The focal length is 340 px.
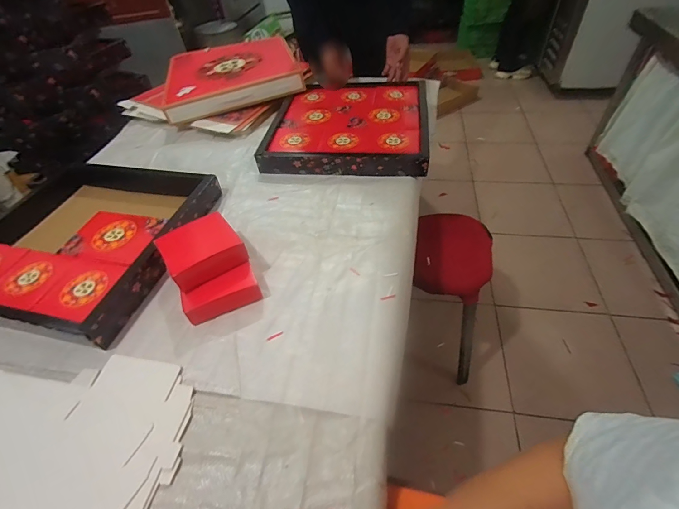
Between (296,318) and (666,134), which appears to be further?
(666,134)

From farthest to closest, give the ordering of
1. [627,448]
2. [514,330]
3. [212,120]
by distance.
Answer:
[514,330] > [212,120] > [627,448]

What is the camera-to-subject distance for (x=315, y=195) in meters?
0.821

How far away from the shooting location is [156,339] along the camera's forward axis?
1.922 feet

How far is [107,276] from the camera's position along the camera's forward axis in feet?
2.061

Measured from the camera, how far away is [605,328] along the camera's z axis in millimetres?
1106

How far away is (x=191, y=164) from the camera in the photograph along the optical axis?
91.0 centimetres

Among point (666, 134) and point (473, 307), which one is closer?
point (473, 307)

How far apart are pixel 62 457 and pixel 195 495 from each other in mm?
202

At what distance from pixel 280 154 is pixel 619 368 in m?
1.152

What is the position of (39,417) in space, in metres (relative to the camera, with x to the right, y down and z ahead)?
(-0.443, 0.240, 0.505)

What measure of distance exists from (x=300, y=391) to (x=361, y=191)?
48.2 centimetres

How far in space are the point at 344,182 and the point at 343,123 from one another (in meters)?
0.216

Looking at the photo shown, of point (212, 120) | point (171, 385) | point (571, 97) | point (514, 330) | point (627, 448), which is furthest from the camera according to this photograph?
point (571, 97)

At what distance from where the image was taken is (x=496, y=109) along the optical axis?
85.31 inches

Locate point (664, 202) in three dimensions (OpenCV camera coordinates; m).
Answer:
(1.108, -0.178, 1.165)

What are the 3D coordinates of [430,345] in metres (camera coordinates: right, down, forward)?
(0.308, 0.310, 1.161)

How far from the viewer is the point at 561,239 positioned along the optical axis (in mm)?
1399

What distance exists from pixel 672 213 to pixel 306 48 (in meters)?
1.391

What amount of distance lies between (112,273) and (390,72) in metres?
0.958

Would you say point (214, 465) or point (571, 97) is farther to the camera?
point (571, 97)

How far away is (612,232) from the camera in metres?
1.367

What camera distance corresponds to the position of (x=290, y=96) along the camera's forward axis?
3.463 ft
